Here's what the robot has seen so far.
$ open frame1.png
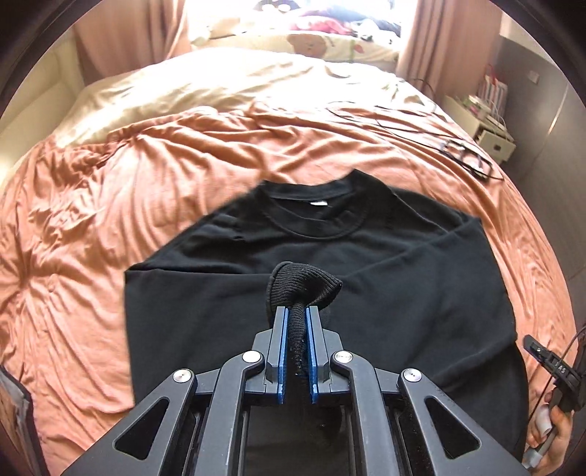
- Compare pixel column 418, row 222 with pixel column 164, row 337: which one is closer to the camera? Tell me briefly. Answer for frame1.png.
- It looks like pixel column 164, row 337 is nearer.
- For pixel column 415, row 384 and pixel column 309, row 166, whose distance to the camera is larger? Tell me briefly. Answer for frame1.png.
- Pixel column 309, row 166 is the more distant one.
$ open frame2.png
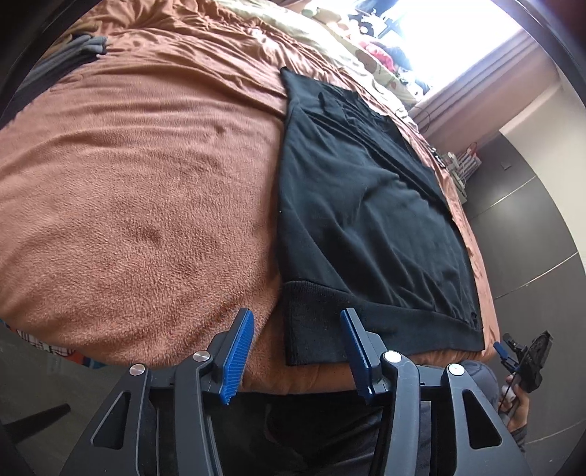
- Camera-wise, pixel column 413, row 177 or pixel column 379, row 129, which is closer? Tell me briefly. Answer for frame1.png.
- Pixel column 413, row 177 is nearer the lens.
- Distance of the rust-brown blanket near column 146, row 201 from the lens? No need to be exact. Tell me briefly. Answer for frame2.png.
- Looks like 0.12 m.
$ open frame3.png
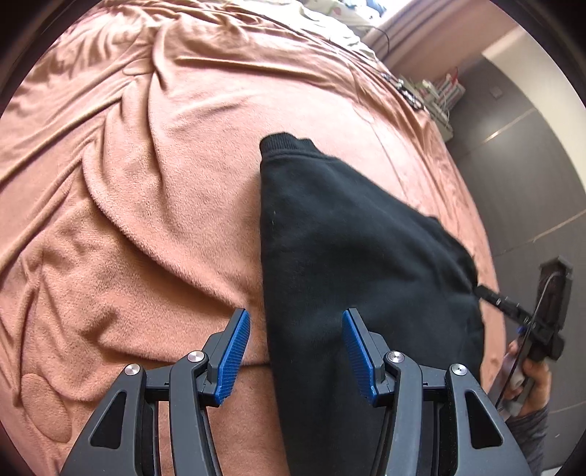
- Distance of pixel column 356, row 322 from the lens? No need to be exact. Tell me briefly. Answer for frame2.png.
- The depth is 0.10 m.
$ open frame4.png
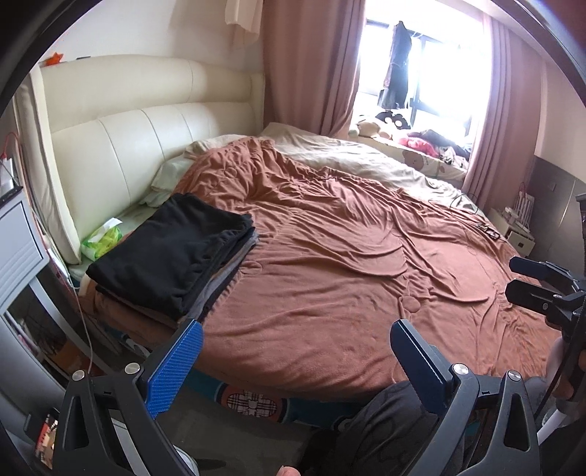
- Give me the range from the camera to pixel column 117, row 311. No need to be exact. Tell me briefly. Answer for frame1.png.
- Around 0.25 m.
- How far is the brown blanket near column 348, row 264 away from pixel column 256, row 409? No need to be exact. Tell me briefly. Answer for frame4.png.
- 0.41 m or so.
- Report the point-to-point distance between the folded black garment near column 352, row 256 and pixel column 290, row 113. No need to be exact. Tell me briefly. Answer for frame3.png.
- It's about 0.17 m.
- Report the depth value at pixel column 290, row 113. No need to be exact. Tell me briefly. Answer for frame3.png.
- Pixel column 290, row 113 sits about 0.21 m away.
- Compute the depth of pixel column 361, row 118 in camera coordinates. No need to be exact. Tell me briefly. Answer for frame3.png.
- I'd estimate 0.28 m.
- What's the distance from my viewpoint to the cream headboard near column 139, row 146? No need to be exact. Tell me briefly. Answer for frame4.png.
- I'd estimate 0.61 m.
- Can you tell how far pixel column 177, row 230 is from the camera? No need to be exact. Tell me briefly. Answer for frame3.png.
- About 0.12 m from the camera.
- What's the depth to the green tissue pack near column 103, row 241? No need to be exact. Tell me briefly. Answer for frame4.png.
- That's 0.48 m.
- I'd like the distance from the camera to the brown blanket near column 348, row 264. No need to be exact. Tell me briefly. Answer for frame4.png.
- Close to 0.56 m.
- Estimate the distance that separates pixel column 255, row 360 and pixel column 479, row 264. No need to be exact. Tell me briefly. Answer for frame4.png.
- Roughly 0.84 m.
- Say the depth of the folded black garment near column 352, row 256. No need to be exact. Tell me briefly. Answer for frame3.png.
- The folded black garment near column 352, row 256 sits about 0.14 m away.
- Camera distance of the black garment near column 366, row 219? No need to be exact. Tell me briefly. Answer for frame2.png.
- Around 0.24 m.
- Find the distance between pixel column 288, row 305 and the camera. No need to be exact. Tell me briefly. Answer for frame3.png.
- Approximately 0.12 m.
